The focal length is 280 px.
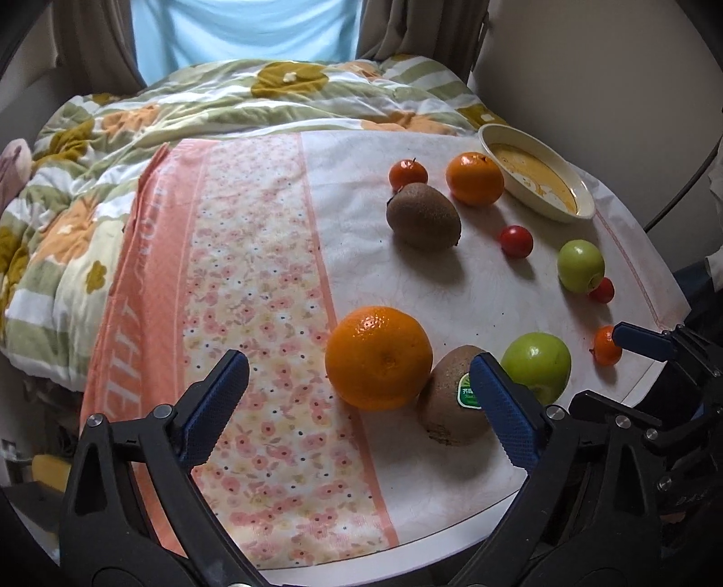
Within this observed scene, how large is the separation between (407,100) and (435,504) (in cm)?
93.2

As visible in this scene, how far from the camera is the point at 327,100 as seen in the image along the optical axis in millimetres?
687

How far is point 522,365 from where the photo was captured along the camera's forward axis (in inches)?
5.56

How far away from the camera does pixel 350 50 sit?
3.452 ft

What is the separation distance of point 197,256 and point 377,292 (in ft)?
0.47

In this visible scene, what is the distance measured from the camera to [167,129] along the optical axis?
549 millimetres

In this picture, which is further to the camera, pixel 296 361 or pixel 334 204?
pixel 334 204

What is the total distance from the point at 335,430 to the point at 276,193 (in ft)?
0.66

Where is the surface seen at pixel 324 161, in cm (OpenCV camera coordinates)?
(-3.7, -12.0, 27.3)

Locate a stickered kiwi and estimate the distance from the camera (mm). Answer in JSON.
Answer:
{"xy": [454, 401], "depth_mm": 128}

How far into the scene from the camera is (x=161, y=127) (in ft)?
1.86

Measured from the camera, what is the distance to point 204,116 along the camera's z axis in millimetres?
582

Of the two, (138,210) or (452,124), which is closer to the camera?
(138,210)

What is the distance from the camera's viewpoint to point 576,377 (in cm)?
17.6

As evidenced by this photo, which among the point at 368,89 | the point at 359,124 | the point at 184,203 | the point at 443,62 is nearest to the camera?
the point at 184,203

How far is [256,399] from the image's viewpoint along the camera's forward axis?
0.15 meters

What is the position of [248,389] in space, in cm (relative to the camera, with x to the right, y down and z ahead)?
(-6.8, 6.9, 14.9)

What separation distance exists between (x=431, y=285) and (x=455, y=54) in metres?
1.47
